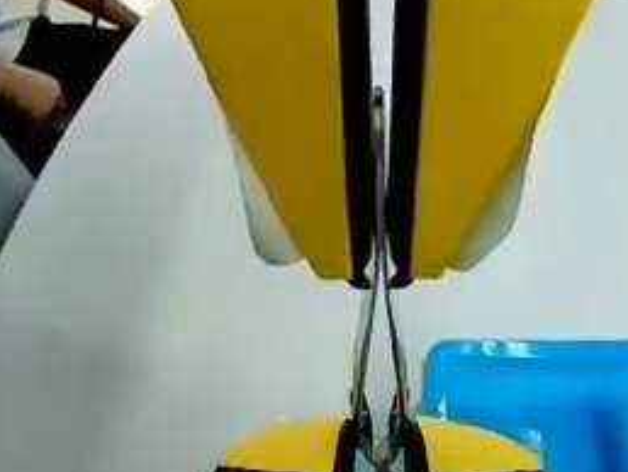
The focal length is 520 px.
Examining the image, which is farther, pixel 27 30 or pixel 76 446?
pixel 27 30

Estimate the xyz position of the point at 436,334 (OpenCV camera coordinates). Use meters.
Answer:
(0.060, 0.050, 0.249)

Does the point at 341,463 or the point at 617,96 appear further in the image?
the point at 617,96

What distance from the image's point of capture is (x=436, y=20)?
44mm

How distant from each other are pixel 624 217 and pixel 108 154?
34.5 centimetres

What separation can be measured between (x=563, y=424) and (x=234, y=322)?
0.166 meters

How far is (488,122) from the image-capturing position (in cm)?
4.8

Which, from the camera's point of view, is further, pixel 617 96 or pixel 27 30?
pixel 27 30

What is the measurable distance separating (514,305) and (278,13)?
249 millimetres

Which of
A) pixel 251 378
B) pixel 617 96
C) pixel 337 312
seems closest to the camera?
pixel 251 378

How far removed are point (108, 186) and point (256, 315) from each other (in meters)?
0.126

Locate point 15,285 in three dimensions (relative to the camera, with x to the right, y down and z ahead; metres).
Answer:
(-0.163, 0.030, 0.247)

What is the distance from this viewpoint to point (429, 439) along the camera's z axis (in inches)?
3.78

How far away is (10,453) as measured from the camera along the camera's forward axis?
193 millimetres

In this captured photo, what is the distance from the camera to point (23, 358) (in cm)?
22.3

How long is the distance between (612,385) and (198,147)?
0.274 metres

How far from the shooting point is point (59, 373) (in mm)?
221

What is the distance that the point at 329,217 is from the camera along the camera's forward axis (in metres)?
0.053

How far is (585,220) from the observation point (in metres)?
0.301

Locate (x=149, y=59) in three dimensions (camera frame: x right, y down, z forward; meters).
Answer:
(-0.134, -0.136, 0.378)

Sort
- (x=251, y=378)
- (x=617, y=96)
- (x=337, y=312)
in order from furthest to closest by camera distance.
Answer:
1. (x=617, y=96)
2. (x=337, y=312)
3. (x=251, y=378)

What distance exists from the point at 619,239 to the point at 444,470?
27.4 cm

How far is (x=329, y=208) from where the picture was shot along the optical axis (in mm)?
53
